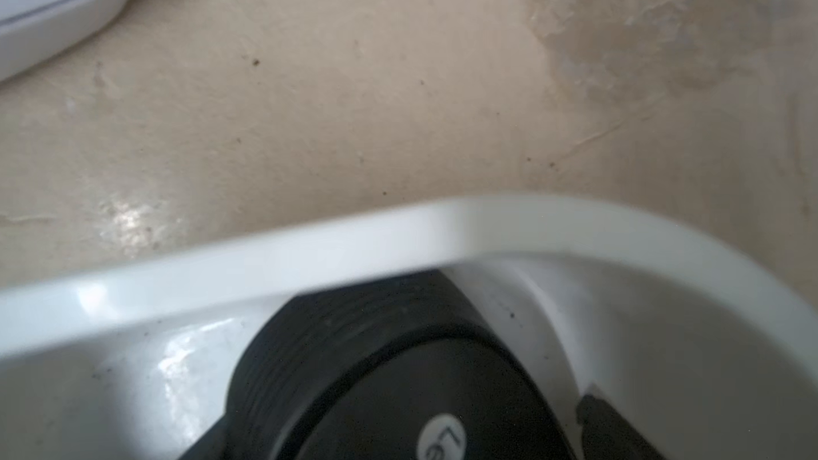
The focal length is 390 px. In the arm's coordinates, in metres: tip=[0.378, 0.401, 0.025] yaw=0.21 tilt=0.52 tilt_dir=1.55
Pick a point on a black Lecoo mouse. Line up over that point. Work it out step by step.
Black Lecoo mouse: at (402, 430)
Going straight down, the gripper lands at: (423, 426)
Offset right in the image ≈ -0.008 m
Offset up in the image ≈ 0.014 m
Image right, in the arm's axes = (cos(yaw), sin(yaw)) = (cos(0.21), sin(0.21)) = (0.978, 0.208)
Image up, in the arm's axes = (-sin(yaw), cos(yaw)) = (-0.208, 0.978)
Move = offset right × image right + offset up × image up = -0.008 × (0.978, 0.208) + 0.014 × (-0.208, 0.978) = (-0.011, 0.012) m
Goal = tip + move = (0.378, 0.401) + (-0.011, 0.012) = (0.367, 0.413) m
Distance to move = √((-0.011)² + 0.012²) = 0.016 m
Already lined up (within 0.02 m)? 0.016 < 0.02, so yes
